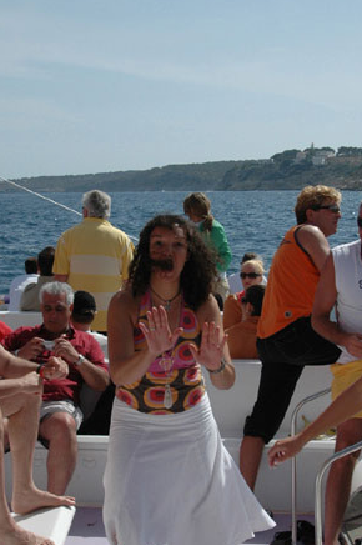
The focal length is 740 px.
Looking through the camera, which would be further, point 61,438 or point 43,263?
point 43,263

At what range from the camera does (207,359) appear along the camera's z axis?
257 centimetres

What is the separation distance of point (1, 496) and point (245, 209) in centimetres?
5265

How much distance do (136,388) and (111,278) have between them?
2.34 m

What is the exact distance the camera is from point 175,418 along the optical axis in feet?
8.39

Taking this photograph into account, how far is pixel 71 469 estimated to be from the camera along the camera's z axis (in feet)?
11.8

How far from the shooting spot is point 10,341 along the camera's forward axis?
3889 mm

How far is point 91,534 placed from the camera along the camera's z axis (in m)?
3.60

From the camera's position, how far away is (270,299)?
3.50 m

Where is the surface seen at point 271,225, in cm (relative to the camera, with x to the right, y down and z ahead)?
(443, -229, 3684)

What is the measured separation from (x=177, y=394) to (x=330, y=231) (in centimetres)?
127

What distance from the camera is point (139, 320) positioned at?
2597mm

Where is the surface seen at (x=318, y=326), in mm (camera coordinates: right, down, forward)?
(590, 233, 3202)

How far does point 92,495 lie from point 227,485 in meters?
1.51

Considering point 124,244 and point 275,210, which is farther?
point 275,210

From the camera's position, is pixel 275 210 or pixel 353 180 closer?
pixel 275 210

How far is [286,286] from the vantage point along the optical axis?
11.2 feet

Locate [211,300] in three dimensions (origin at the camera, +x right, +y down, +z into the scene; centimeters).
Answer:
(11, 10, 272)

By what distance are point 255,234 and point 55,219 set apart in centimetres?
2560

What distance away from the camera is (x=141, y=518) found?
2.48m

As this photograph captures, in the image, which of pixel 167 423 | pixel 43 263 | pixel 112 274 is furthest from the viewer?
pixel 43 263

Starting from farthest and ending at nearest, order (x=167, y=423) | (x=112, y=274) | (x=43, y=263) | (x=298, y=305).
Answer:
1. (x=43, y=263)
2. (x=112, y=274)
3. (x=298, y=305)
4. (x=167, y=423)

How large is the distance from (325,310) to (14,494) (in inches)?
59.7
